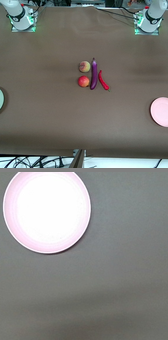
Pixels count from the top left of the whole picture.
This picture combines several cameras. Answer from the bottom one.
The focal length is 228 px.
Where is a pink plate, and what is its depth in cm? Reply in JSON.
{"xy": [47, 207], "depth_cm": 52.4}
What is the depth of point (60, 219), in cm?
52.7
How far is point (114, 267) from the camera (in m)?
0.547
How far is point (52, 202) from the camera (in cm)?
52.1
